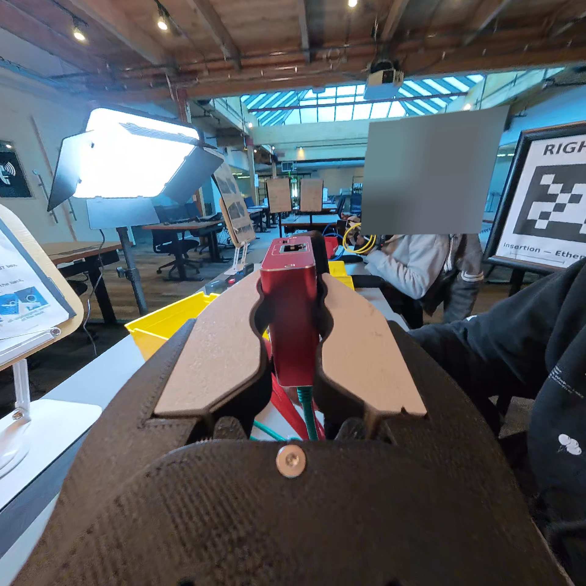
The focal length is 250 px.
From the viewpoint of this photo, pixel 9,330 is 1.1 feet away.
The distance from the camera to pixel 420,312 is 3.6 feet.
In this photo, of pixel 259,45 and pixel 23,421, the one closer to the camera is pixel 23,421.
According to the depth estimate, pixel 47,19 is 10.7 feet from the camera.
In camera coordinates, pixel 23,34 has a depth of 10.8 feet.
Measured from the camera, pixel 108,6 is 10.0 feet away.
